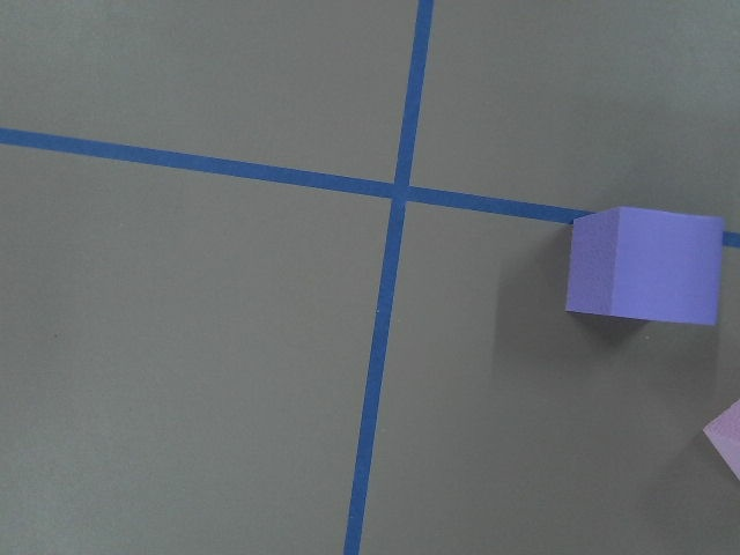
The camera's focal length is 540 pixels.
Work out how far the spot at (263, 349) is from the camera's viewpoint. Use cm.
Somewhere near 35.1 cm.
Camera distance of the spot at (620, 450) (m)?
0.356 m, roughly.
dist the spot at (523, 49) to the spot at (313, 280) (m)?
Straight line: 0.205 m.
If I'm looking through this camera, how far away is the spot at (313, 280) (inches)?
Around 13.8 in.
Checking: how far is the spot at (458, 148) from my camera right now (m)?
Its depth is about 0.352 m.
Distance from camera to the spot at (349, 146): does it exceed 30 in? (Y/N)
N
